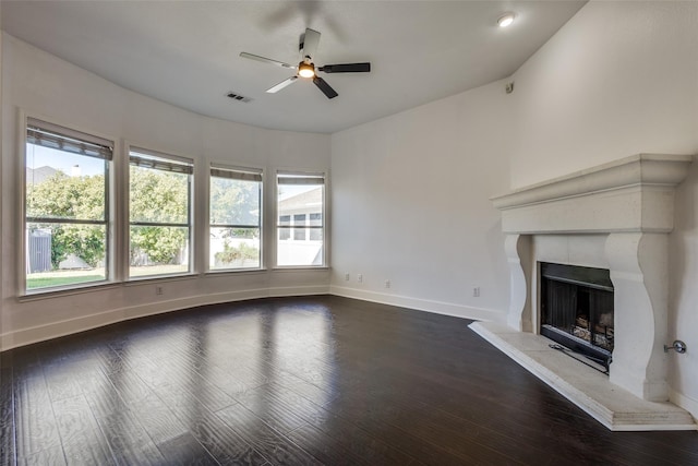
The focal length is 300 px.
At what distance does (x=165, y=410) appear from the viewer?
202 cm

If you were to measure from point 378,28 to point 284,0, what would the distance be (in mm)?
907

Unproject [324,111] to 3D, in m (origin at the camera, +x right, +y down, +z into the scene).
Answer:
(-0.40, -1.95, 4.86)

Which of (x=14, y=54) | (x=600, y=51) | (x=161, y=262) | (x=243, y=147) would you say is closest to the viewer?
(x=600, y=51)

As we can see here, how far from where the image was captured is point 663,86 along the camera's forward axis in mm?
2039

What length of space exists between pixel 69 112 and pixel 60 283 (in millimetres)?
1999

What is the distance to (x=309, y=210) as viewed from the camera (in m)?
6.02

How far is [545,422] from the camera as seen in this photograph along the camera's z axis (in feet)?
6.25

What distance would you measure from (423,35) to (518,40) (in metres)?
1.01

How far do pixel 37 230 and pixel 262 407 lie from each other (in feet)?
11.0

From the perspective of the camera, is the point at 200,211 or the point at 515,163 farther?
the point at 200,211

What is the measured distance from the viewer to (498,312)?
3.88 meters

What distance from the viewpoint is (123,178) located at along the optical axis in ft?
13.5

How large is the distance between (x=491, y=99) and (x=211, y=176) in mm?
4485

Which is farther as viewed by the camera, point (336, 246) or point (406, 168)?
point (336, 246)

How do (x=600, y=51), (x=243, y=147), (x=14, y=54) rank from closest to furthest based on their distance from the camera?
1. (x=600, y=51)
2. (x=14, y=54)
3. (x=243, y=147)

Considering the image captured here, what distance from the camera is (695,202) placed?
74.2 inches

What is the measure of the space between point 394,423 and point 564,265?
2329mm

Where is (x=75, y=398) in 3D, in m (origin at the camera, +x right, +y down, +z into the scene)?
(-1.96, 1.19, 2.16)

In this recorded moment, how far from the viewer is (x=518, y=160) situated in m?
3.65

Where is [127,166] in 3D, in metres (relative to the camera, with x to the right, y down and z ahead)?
(-3.04, -0.91, 4.13)

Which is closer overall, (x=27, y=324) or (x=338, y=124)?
(x=27, y=324)

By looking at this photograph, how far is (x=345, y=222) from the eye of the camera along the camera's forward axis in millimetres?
5828
